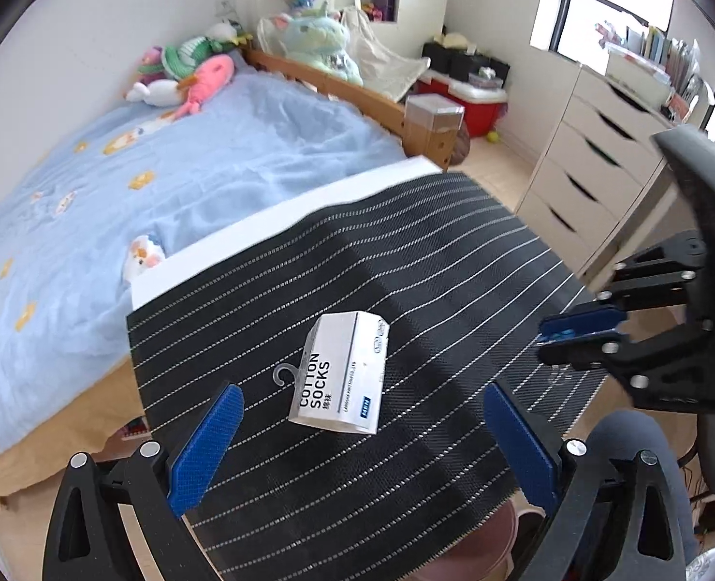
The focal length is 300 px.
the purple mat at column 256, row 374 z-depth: Not found.
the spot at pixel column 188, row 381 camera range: 197 mm.
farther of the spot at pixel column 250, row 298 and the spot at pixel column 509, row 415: The spot at pixel column 250, row 298.
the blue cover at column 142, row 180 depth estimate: 480 mm.
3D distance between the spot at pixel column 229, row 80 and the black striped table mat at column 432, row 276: 1006 mm.
